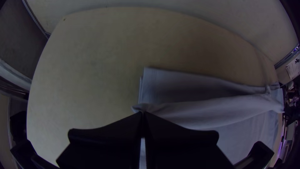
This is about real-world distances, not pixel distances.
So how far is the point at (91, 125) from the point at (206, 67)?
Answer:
My estimate is 25.2 cm.
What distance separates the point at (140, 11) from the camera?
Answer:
Approximately 24.4 cm.
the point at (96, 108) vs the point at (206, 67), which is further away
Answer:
The point at (206, 67) is the more distant one.
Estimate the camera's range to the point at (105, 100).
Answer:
The camera is 16.9 cm from the point at (105, 100).
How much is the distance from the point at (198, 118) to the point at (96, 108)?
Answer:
It's about 17.0 cm.
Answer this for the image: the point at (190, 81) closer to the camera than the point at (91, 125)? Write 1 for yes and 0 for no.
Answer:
0
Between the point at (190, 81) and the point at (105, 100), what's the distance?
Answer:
~15.2 cm
